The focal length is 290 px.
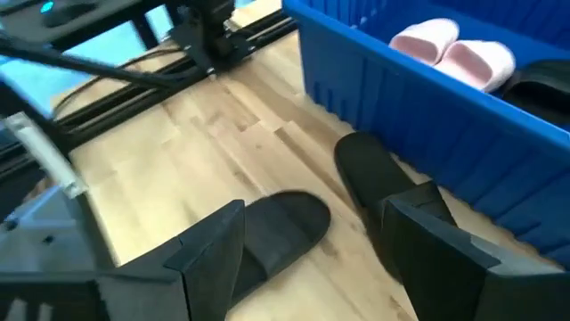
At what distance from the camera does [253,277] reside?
14.34 inches

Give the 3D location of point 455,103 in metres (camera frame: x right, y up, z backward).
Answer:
(0.168, 0.059, -0.293)

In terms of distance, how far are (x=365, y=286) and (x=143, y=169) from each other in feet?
1.346

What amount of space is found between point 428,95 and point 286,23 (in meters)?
0.492

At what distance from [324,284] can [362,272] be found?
54 mm

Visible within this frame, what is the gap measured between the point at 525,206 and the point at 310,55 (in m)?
0.353

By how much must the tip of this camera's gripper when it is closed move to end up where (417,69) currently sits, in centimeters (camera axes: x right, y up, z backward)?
(12.4, 11.6, -19.5)

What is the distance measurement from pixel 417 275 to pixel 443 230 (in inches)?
0.70

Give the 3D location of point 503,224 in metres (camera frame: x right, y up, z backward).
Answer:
(0.295, -0.086, -0.396)

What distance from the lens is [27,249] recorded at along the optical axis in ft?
1.458

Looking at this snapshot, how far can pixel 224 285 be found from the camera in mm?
83

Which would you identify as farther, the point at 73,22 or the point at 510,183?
the point at 73,22

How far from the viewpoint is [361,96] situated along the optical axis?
43.2cm

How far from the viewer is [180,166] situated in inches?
20.02

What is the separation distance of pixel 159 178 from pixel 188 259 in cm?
47.9

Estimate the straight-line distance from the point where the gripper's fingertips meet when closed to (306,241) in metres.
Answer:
0.267

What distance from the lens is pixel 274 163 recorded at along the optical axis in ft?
1.628

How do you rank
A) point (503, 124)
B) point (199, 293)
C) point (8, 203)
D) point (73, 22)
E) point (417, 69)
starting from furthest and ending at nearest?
point (73, 22) > point (8, 203) > point (417, 69) > point (503, 124) > point (199, 293)

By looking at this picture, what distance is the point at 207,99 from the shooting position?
595mm

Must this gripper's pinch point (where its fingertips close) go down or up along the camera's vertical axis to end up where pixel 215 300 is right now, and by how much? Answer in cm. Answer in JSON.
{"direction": "down", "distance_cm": 1.8}

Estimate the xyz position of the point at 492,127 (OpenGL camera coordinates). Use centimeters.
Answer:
(20.6, 3.5, -29.3)

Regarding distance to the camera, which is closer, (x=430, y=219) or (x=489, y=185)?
(x=430, y=219)

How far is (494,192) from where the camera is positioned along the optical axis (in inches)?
14.27

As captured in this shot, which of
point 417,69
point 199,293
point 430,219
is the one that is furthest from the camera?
point 417,69

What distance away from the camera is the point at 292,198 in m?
0.423

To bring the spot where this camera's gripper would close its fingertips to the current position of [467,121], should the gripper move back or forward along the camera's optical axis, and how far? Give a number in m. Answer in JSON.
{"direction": "forward", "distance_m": 0.203}

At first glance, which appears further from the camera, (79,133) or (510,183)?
(79,133)
